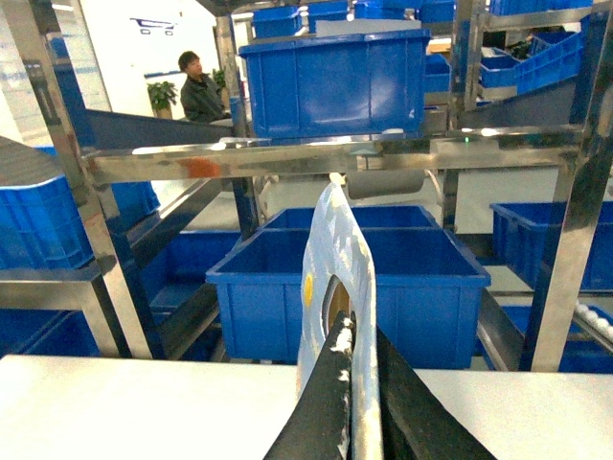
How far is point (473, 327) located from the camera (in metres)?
0.630

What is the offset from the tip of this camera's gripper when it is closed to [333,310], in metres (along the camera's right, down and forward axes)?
(-0.003, 0.001, 0.024)

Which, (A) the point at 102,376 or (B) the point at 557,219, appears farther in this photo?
(A) the point at 102,376

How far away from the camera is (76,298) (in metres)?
0.641

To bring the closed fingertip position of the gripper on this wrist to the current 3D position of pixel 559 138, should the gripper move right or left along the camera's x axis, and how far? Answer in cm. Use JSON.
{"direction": "right", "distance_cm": 25.8}

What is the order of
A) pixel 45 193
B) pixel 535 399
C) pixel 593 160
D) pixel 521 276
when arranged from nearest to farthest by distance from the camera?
pixel 593 160, pixel 535 399, pixel 45 193, pixel 521 276

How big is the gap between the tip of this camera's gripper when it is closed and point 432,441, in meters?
0.042

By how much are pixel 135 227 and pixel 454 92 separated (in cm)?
86.2

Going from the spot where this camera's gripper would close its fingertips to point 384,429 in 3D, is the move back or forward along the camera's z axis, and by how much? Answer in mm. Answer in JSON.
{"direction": "back", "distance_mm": 29}

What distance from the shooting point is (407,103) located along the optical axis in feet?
2.382

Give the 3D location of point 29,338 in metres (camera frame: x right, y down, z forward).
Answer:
(-0.648, 0.228, 0.857)

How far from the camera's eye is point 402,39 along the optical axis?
68.4 cm

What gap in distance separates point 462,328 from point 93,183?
0.605 m

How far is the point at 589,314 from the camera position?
31.70 inches

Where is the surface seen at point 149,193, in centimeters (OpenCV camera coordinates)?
(-40.8, -10.8, 93.5)

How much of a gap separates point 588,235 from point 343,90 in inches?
18.59

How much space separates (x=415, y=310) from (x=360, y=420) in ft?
1.949

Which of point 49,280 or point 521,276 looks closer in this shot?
point 49,280

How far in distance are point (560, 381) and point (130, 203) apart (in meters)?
0.884

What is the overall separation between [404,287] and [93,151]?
1.667 ft

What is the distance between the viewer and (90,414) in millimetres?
572

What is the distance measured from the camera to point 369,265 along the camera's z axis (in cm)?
8.8

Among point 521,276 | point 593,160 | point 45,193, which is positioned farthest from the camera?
point 521,276

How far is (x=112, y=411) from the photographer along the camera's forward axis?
573 millimetres

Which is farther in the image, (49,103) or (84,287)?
(84,287)

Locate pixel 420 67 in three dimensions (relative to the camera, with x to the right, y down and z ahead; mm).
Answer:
(185, -308, 696)

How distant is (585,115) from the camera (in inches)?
16.34
